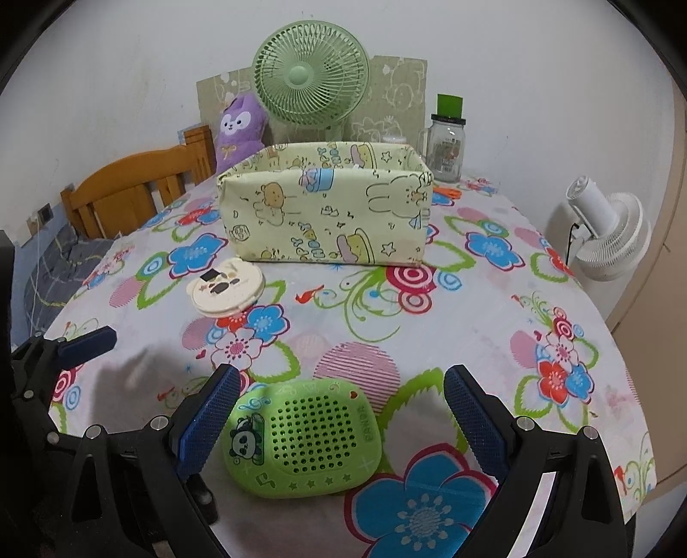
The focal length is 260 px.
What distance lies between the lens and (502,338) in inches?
7.27

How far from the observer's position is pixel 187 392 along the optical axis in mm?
158

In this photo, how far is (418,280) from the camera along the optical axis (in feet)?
0.796

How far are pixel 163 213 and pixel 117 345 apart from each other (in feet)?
1.159

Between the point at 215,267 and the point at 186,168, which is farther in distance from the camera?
the point at 186,168

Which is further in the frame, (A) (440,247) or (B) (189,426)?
(A) (440,247)

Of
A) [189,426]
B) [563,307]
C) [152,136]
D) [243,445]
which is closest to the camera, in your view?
[189,426]

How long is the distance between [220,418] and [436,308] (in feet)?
0.601

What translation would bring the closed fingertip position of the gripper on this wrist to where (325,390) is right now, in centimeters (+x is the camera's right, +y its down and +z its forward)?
(-1.1, 2.2, 2.5)

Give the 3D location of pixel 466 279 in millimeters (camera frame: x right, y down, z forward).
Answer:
(123, -15, 242)

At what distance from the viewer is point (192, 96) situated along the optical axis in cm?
49.1

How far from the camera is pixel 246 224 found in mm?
237

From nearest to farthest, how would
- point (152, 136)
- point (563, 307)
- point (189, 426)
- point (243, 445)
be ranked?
point (189, 426)
point (243, 445)
point (563, 307)
point (152, 136)

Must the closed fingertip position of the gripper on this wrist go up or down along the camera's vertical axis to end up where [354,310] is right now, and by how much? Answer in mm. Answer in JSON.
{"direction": "up", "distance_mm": 24}

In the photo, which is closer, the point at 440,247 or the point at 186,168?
the point at 440,247

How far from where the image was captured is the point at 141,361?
0.571 feet

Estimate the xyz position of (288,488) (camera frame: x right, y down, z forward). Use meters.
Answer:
(-0.027, 0.100, 0.107)

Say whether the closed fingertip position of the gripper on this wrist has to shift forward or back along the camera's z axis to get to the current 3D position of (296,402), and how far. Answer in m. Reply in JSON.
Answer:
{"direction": "forward", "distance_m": 0.021}

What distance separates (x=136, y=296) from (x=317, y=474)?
0.273 metres

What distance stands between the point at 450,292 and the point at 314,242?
13.4 cm

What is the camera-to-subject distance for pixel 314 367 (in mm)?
177

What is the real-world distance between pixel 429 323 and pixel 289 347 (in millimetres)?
110

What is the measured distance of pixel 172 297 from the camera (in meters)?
0.236

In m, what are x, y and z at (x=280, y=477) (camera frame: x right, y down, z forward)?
(-0.032, 0.096, 0.112)

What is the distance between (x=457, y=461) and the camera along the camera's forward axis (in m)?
0.120

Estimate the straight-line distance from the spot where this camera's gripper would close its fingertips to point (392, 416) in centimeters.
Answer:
5.1

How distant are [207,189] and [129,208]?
0.511 metres
